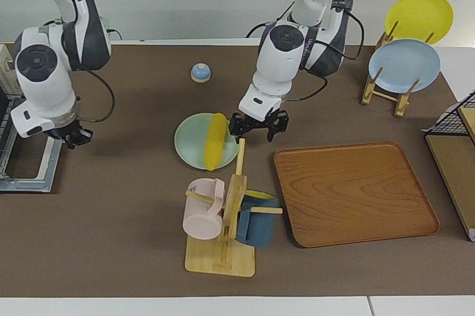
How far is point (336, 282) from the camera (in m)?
0.804
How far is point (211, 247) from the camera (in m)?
0.839
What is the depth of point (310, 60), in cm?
77.6
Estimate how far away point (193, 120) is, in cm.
105.2
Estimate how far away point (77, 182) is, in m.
0.942
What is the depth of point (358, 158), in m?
0.988
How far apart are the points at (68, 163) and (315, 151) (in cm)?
68.3
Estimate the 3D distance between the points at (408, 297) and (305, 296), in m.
0.229
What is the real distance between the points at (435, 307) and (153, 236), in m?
0.648
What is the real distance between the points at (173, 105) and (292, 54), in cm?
47.6
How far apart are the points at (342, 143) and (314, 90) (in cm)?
20.4
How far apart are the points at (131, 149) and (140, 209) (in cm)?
18.1
